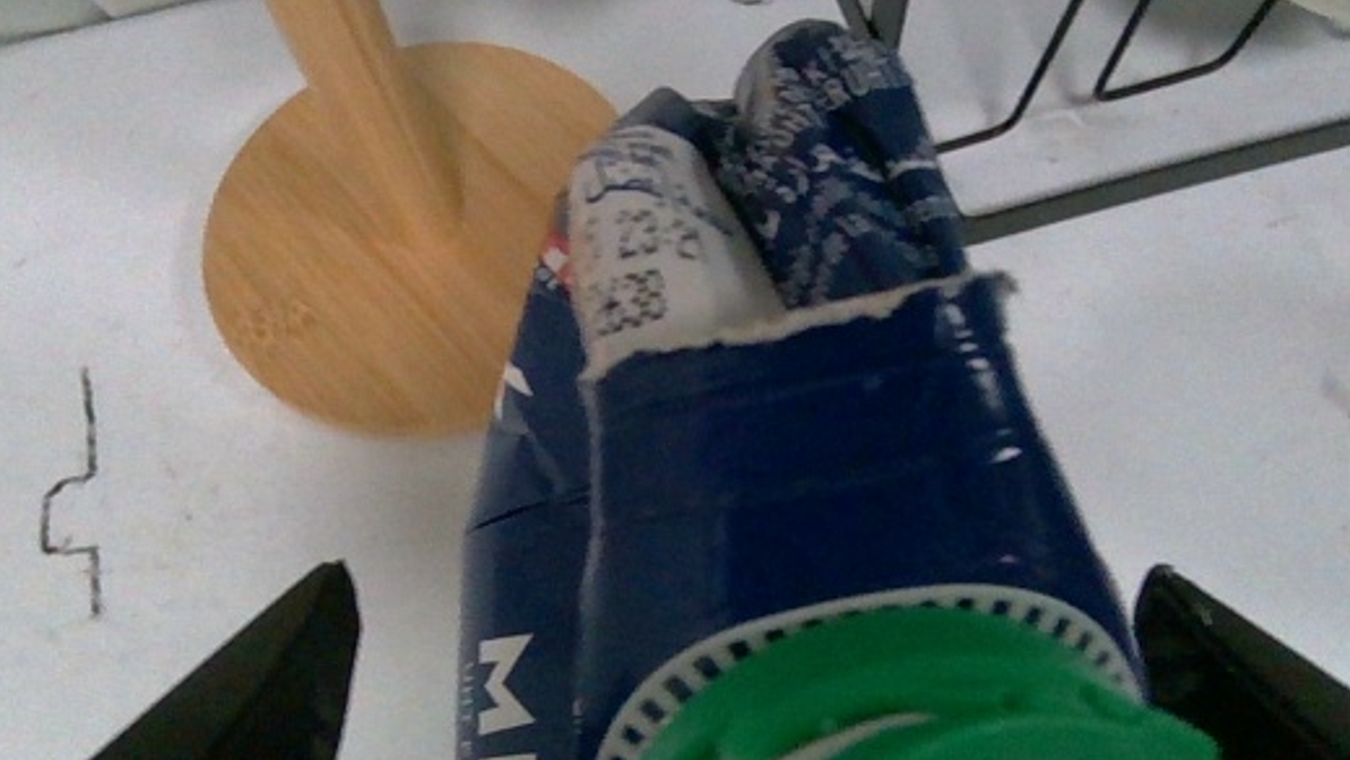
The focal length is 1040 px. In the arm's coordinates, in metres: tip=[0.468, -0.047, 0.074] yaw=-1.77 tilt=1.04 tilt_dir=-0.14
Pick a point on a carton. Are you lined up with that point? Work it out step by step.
Carton: pixel (789, 467)
Where the gripper would land, going straight down: (719, 572)
Gap right in the picture ≈ 0.004 m
Gap up in the picture ≈ -0.007 m, after correcting for the viewing angle (in raw pixels, the point is above the landing spot)
Picture right, in the arm's axes = (cos(yaw), sin(yaw)) = (cos(-1.77), sin(-1.77)) = (-0.198, -0.980)
Picture up, in the arm's axes = (-sin(yaw), cos(yaw)) = (0.980, -0.198)
Move = gap right · picture right + gap up · picture up = 0.004 · (-0.198, -0.980) + (-0.007) · (0.980, -0.198) = (-0.008, -0.003) m
Target = tip + move = (0.468, -0.047) + (-0.008, -0.003) = (0.460, -0.050) m
Length of the move = √((-0.008)² + (-0.003)²) = 0.009 m
Lined up (within 0.02 m)? 0.009 < 0.02, so yes
